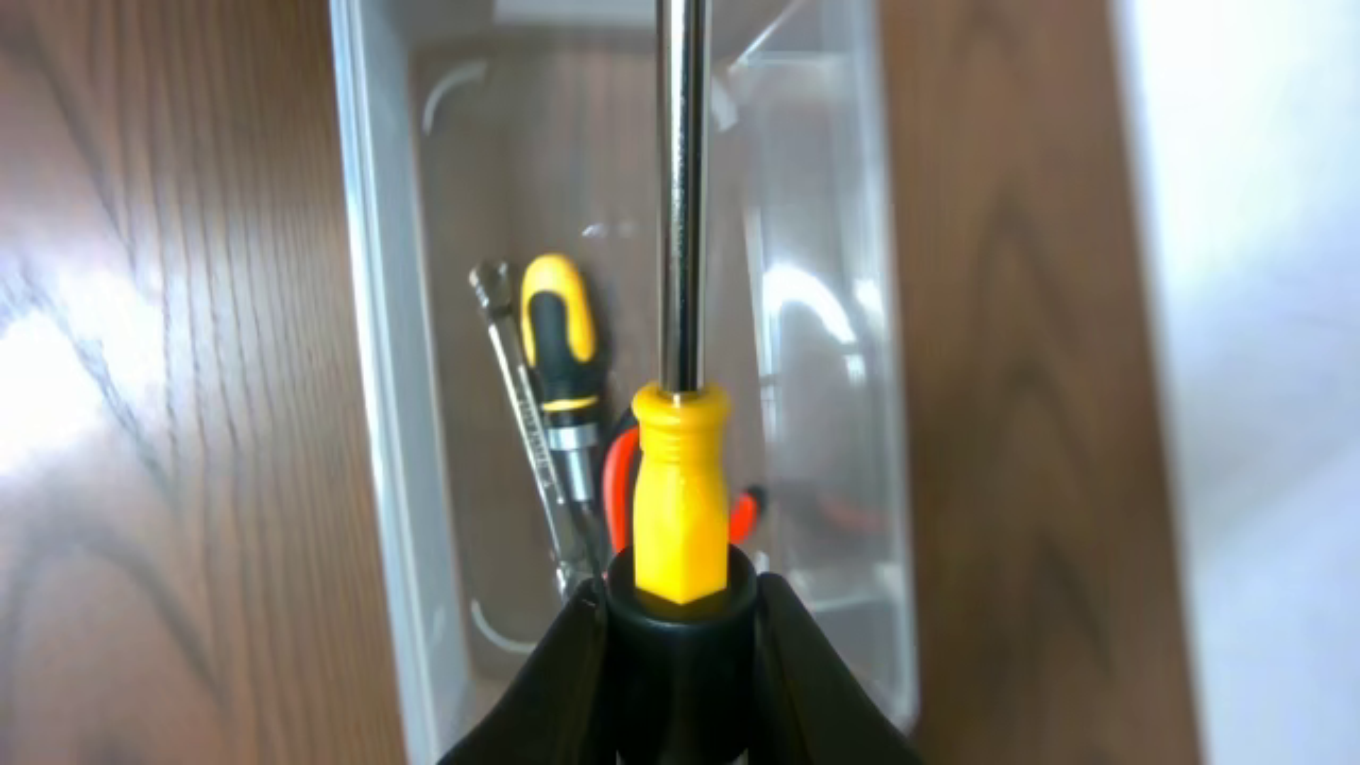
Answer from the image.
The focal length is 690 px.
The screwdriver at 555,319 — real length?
101mm
